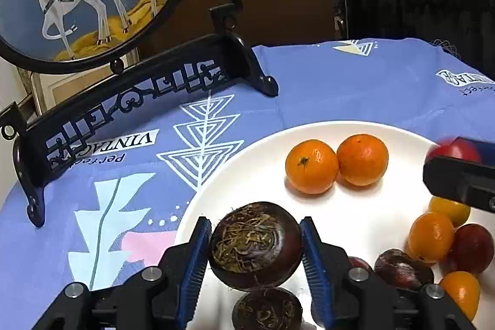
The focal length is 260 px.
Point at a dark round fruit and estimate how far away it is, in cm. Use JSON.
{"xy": [256, 248], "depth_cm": 9.9}
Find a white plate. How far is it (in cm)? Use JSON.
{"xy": [364, 214], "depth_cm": 19.8}
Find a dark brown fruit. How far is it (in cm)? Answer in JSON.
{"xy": [395, 267], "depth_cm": 12.5}
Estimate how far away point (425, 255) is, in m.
0.14
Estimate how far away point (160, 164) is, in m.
0.29
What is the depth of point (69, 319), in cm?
5.0
